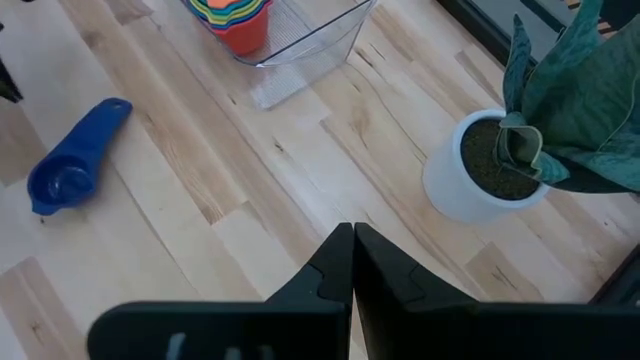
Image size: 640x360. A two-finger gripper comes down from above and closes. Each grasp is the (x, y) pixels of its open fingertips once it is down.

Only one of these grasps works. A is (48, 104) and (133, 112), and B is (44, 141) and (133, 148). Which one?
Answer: B

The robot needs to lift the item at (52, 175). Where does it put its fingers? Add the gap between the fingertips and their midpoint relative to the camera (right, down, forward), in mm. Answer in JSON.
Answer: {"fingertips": [[35, 156], [131, 155]], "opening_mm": 90, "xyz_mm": [-241, -26, 319]}

